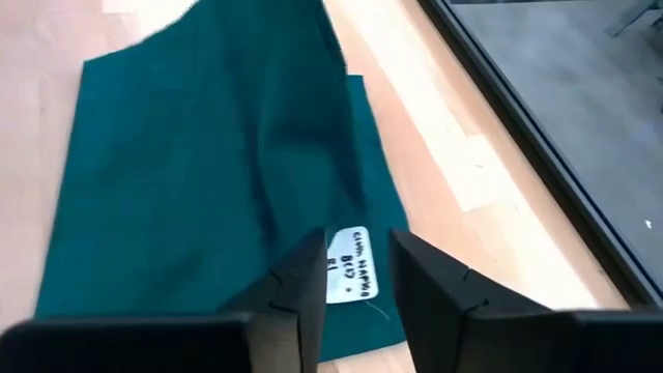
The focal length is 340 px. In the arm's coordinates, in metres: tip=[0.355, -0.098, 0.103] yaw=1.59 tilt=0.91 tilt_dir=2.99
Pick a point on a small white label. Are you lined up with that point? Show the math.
Small white label: at (347, 266)
Going straight down, the gripper lands at: (306, 307)
Gap right in the picture ≈ 0.027 m
Gap up in the picture ≈ 0.027 m
Picture right, in the arm's axes = (cos(yaw), sin(yaw)) = (cos(1.59), sin(1.59)) = (-0.019, 1.000)
Picture up, in the arm's axes = (-sin(yaw), cos(yaw)) = (-1.000, -0.019)
Move = gap right × picture right + gap up × picture up = 0.027 × (-0.019, 1.000) + 0.027 × (-1.000, -0.019) = (-0.028, 0.026) m
Goal = tip + move = (0.355, -0.098) + (-0.028, 0.026) = (0.327, -0.072) m
Distance to move = √((-0.028)² + 0.026²) = 0.038 m
Lined up (within 0.02 m)? 0.038 ≥ 0.02, so no
